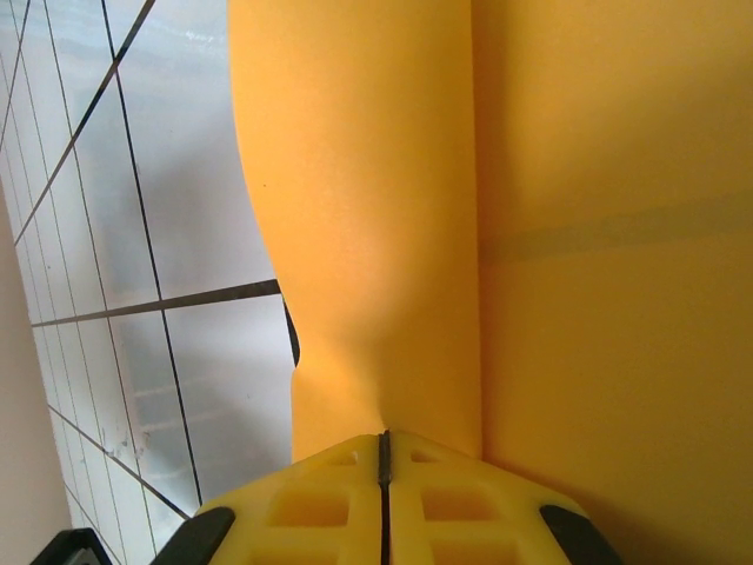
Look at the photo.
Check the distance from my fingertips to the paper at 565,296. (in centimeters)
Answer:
around 5.0 cm
